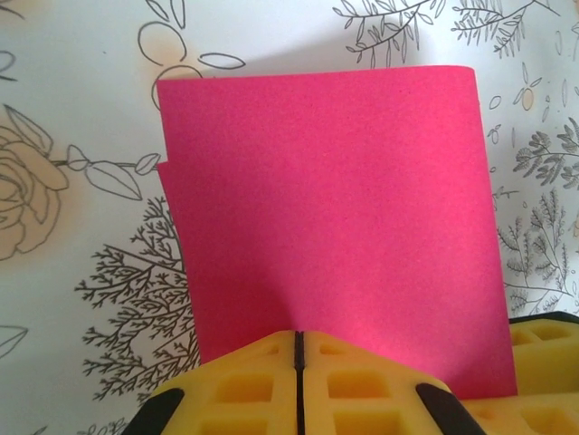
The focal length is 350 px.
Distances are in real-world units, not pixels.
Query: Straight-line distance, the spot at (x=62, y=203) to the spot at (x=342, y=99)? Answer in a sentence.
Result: The segment joining the spot at (x=62, y=203) and the spot at (x=342, y=99) has a length of 0.068 m.
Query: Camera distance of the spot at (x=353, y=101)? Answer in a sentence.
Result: The depth of the spot at (x=353, y=101) is 0.091 m.
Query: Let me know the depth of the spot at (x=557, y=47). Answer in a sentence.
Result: The distance from the camera to the spot at (x=557, y=47) is 0.161 m.
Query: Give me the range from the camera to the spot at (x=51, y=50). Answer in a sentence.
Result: The estimated depth of the spot at (x=51, y=50) from the camera is 0.065 m.
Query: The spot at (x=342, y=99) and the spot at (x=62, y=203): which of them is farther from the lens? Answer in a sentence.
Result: Of the spot at (x=342, y=99) and the spot at (x=62, y=203), the one with the larger depth is the spot at (x=342, y=99).
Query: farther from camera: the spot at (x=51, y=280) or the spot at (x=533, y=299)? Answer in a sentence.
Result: Comparing how far the spot at (x=51, y=280) and the spot at (x=533, y=299) are from the camera, the farther is the spot at (x=533, y=299).
